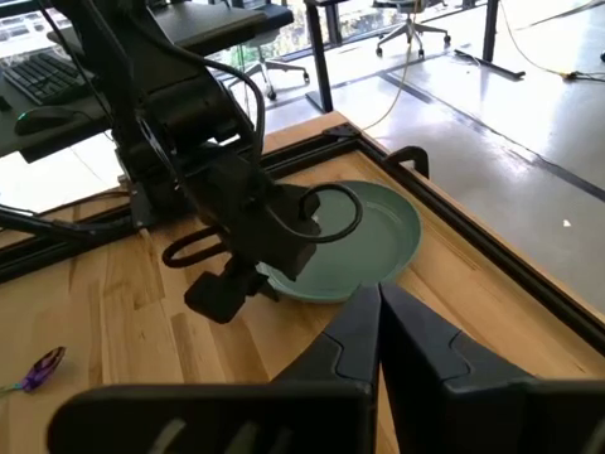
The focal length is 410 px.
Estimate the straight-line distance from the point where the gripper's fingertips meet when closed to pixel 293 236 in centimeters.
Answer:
29.1

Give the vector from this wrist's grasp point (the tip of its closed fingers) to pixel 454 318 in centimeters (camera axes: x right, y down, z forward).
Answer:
(16.1, 9.1, 36.9)

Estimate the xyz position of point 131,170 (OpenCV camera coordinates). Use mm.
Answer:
(-263, -87, 664)

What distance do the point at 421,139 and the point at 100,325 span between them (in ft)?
7.619

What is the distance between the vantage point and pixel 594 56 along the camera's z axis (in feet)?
9.725

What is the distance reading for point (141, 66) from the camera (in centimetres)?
36.7

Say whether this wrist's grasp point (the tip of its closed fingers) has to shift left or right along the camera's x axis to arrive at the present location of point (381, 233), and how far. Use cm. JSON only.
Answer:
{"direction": "right", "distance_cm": 9.9}

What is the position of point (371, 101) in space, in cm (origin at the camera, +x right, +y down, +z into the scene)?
(53.1, -95.9, 309.9)

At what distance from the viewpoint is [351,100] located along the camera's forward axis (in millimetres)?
3162

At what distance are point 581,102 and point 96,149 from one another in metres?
3.287

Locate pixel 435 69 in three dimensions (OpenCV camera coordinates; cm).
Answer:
(111.0, -130.6, 331.2)

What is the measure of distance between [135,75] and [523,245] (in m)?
1.733

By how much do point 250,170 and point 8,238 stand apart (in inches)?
24.99

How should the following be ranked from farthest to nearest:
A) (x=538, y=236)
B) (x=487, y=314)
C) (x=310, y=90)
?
(x=310, y=90), (x=538, y=236), (x=487, y=314)

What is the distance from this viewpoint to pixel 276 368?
0.474 metres

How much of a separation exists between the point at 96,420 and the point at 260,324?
19.82 inches

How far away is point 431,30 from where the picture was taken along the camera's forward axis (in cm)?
382.1

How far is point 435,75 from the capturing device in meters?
3.246

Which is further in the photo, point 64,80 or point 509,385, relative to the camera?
point 64,80

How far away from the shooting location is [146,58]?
14.64 inches

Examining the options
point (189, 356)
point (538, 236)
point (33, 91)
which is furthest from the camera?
point (538, 236)

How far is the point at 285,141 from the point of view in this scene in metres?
0.875

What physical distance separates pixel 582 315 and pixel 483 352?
0.468 metres

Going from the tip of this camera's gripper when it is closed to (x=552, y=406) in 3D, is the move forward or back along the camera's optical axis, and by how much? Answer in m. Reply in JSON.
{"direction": "back", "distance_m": 0.074}

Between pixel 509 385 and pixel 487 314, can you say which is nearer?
pixel 509 385

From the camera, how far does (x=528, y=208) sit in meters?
1.859

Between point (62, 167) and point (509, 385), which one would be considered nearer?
point (509, 385)
